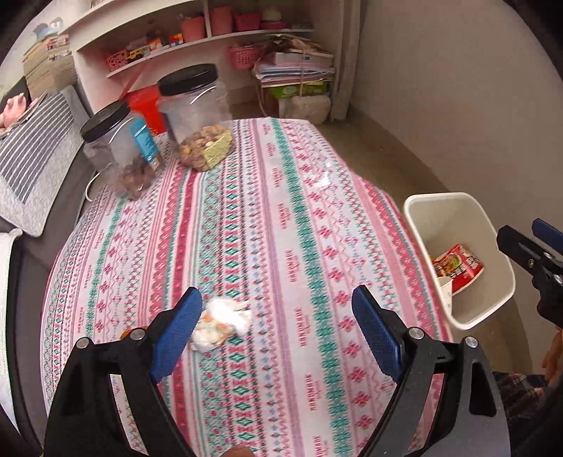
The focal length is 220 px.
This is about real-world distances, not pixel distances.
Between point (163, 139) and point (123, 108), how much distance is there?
7.46 inches

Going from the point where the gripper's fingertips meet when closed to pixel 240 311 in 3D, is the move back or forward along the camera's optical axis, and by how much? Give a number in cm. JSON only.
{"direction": "forward", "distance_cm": 6.2}

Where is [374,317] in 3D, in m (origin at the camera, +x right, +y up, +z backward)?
(0.042, -0.037, -0.082)

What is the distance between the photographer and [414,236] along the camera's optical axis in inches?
10.17

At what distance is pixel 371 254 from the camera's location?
0.249m

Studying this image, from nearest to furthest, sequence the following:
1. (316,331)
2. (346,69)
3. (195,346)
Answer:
(195,346)
(316,331)
(346,69)

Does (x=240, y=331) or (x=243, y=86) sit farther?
(x=243, y=86)

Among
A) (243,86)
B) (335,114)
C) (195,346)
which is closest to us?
(195,346)

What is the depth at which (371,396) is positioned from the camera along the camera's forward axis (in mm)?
158

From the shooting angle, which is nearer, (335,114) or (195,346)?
(195,346)

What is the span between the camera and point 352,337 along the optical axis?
7.74 inches

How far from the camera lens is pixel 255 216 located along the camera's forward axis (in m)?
0.288

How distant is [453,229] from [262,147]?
435 millimetres

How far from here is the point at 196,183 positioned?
32.3 centimetres

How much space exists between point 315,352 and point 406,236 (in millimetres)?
193

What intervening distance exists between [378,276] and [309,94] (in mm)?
809

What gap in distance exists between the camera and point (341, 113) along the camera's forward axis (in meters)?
0.839

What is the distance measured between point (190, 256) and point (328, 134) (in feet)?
2.657

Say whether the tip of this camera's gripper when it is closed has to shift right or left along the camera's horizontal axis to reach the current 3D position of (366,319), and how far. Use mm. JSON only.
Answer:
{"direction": "right", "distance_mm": 42}

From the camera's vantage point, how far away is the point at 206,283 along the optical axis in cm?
23.7

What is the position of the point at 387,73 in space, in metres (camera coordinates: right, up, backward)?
(0.426, 0.617, -0.591)

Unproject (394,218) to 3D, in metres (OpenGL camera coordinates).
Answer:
(0.168, 0.020, -0.280)

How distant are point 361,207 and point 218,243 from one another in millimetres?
201

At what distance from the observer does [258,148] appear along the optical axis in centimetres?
36.7

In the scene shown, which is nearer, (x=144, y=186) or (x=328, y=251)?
(x=328, y=251)

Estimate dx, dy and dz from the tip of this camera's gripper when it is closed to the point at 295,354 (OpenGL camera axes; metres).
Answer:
(0.018, -0.087, -0.061)

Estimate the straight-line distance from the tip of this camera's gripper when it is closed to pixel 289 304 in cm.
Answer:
10.0
